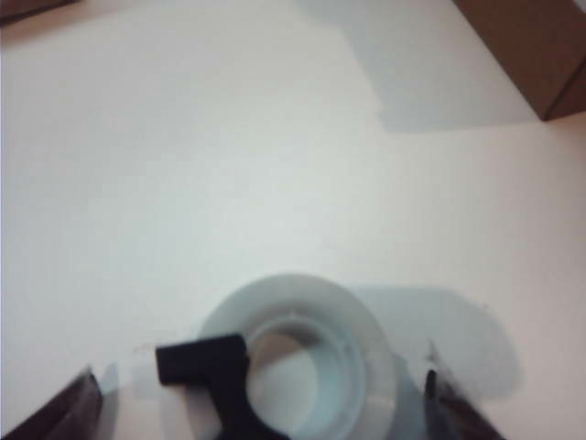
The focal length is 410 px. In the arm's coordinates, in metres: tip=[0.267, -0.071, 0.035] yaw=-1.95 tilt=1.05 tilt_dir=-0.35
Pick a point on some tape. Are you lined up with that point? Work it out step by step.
Tape: pixel (366, 353)
Spot straight below the gripper: (265, 397)
Gap right in the picture: about 0.025 m
Gap up in the picture: about 0.010 m
Picture right, in the arm's axes = (cos(yaw), sin(yaw)) = (cos(-1.95), sin(-1.95)) = (-0.370, -0.929)
Picture up, in the arm's axes = (-sin(yaw), cos(yaw)) = (0.929, -0.370)
Move = gap right * picture right + gap up * picture up = 0.025 * (-0.370, -0.929) + 0.010 * (0.929, -0.370) = (0.000, -0.027) m
Target = tip + move = (0.267, -0.071) + (0.000, -0.027) = (0.267, -0.098) m
Length of the move = sqrt(0.000^2 + (-0.027)^2) = 0.027 m
Lined up (within 0.02 m)? 0.027 >= 0.02, so no
